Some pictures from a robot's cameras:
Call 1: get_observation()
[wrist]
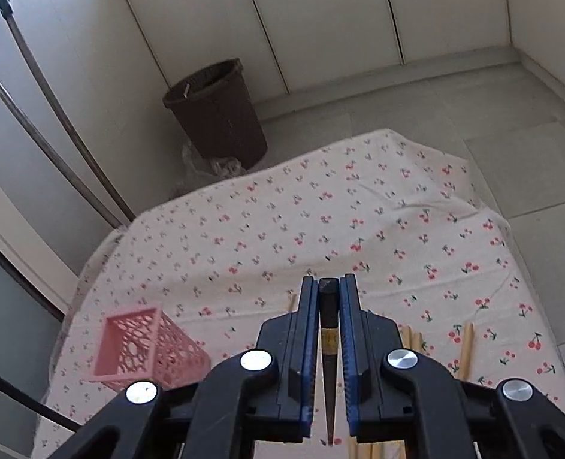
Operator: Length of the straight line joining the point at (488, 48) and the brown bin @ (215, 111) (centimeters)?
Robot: 91.4 centimetres
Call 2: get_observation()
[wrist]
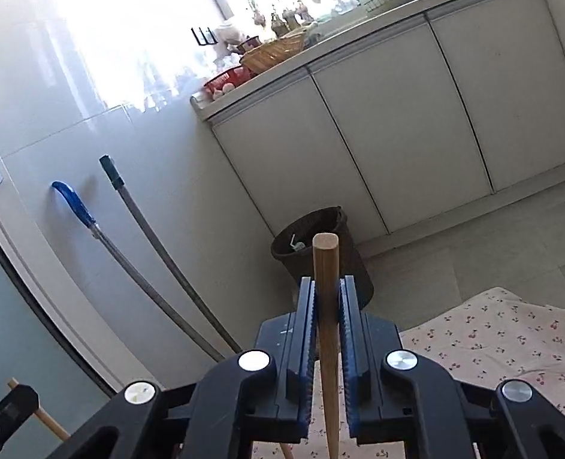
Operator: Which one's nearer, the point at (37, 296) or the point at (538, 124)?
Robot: the point at (37, 296)
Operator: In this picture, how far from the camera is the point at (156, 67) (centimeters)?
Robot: 106.0 centimetres
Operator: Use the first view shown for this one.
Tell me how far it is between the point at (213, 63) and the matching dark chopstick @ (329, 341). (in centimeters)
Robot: 119.3 centimetres
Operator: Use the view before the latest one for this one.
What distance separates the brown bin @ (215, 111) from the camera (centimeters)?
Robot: 96.2 centimetres
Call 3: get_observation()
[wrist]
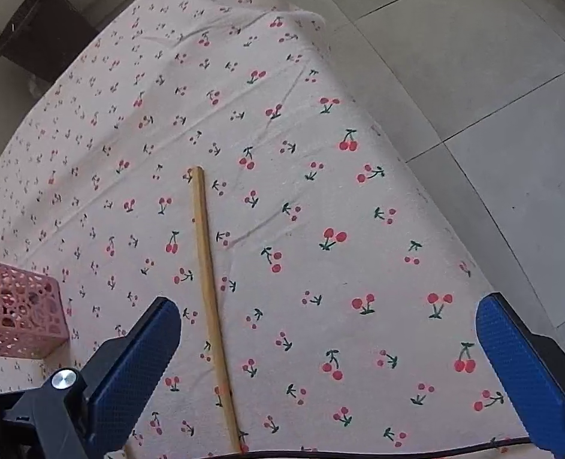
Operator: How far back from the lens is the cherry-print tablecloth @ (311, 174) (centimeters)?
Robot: 24.0 centimetres
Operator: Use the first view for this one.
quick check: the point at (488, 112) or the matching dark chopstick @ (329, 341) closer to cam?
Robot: the matching dark chopstick @ (329, 341)
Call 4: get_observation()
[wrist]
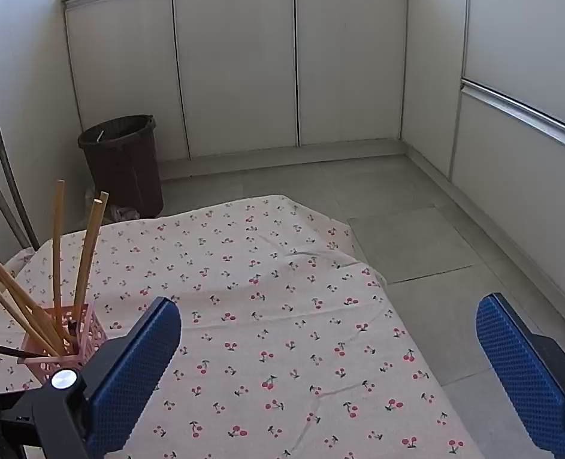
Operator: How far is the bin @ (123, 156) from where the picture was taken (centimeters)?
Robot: 97.6 centimetres
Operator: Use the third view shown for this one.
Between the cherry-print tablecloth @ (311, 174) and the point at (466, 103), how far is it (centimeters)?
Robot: 36.1 centimetres
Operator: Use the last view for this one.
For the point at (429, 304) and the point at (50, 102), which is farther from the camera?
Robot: the point at (50, 102)
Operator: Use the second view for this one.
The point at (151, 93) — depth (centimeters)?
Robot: 100.7 centimetres
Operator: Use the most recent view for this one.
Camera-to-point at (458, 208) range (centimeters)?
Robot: 107.0 centimetres
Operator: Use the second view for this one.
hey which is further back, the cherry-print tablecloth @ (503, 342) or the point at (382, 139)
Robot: the point at (382, 139)
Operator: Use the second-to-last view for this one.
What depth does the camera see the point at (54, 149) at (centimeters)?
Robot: 38.4 centimetres
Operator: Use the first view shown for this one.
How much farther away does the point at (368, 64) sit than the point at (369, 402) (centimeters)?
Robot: 102.7 centimetres
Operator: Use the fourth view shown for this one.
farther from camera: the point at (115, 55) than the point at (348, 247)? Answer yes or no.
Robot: yes
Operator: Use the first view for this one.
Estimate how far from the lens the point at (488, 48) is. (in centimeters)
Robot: 99.0 centimetres
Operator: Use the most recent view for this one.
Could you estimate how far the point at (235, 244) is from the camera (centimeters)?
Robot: 54.9 centimetres
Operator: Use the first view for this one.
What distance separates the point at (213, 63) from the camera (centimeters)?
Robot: 113.2 centimetres
